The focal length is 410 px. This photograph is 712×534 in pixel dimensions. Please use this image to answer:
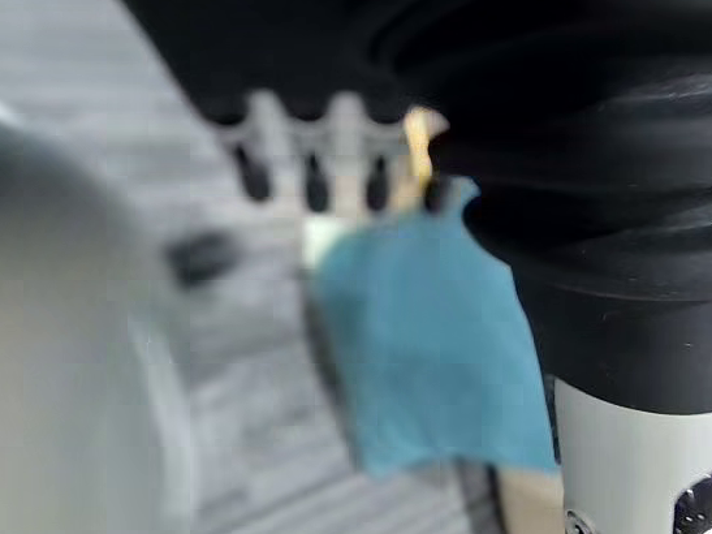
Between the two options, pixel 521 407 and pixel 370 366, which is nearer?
pixel 521 407

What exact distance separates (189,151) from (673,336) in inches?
25.05

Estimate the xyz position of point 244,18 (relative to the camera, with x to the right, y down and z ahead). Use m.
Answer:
(-0.020, -0.044, 0.075)

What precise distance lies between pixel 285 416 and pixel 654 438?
552 mm

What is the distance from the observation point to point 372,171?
18.9cm

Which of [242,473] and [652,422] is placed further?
[242,473]

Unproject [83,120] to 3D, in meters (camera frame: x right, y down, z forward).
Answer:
(-0.359, -0.193, 0.558)

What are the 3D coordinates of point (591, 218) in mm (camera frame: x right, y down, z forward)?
(42, -9, 73)

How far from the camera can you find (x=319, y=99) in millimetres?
99

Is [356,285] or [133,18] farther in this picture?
[356,285]

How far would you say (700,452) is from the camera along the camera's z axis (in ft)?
0.31

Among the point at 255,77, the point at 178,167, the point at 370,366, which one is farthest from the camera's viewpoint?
the point at 178,167

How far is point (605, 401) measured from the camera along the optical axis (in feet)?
0.32

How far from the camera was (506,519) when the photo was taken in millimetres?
745

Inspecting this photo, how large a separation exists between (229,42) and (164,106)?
24.18 inches

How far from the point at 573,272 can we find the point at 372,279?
43.0 centimetres

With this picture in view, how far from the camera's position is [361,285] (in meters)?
0.51

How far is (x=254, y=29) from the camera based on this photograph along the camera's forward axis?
77 millimetres

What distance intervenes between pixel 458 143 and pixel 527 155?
15 mm

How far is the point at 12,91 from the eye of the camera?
53.1 cm

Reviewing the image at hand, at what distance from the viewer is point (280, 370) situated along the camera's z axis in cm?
59.7

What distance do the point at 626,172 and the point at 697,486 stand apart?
0.09 meters

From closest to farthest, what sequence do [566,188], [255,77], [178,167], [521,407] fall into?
1. [566,188]
2. [255,77]
3. [521,407]
4. [178,167]
